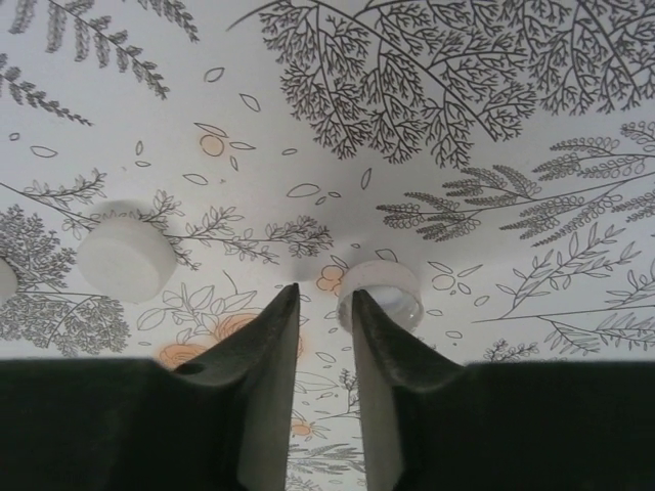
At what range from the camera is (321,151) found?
124 millimetres

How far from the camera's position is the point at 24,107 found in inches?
4.90

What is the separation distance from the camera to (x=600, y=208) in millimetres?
127

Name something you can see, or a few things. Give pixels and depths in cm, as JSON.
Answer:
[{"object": "upturned white cap", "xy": [387, 292], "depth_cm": 14.7}]

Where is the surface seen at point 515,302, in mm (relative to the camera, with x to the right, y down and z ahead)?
(71, 22, 153)

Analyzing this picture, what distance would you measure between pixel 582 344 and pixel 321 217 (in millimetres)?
120

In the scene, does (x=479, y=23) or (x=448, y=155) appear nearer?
(x=479, y=23)

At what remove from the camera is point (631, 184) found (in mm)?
121

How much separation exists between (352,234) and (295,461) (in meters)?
0.171

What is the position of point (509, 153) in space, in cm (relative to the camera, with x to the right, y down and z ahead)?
(5.3, -2.7, 11.9)

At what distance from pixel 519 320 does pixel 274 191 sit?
4.23 inches

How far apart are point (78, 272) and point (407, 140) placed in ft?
0.463

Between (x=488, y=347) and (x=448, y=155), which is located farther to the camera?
(x=488, y=347)

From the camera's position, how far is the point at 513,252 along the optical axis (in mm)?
139

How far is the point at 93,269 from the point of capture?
14.6cm

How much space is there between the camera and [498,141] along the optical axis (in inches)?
4.61

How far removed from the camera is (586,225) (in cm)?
13.1
